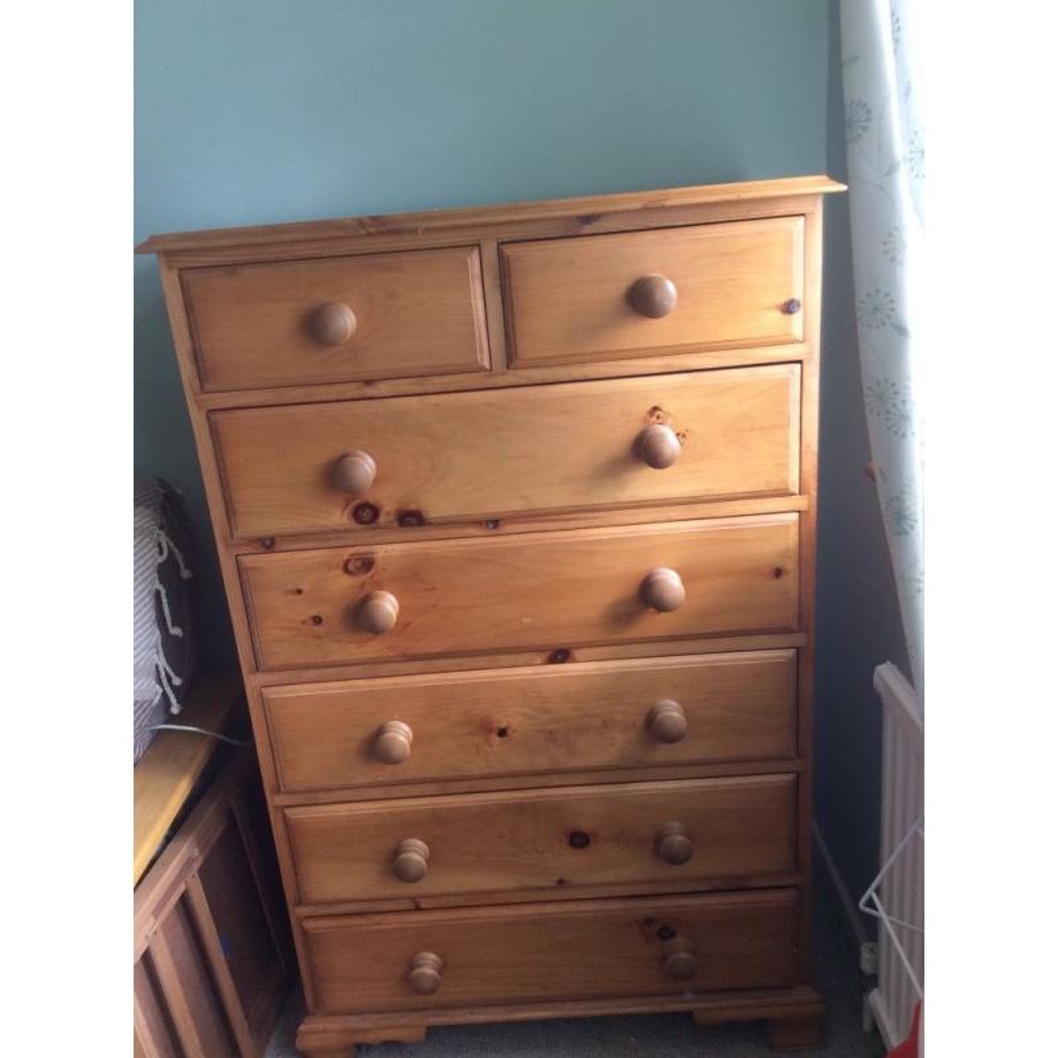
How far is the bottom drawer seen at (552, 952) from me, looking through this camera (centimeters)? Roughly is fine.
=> 216 cm
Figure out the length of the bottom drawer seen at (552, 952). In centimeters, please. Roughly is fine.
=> 73 cm
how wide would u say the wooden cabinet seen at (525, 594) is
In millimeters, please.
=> 791 mm
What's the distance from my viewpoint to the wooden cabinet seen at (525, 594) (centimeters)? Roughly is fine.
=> 197 cm
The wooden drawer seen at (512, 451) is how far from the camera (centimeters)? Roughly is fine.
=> 191 cm
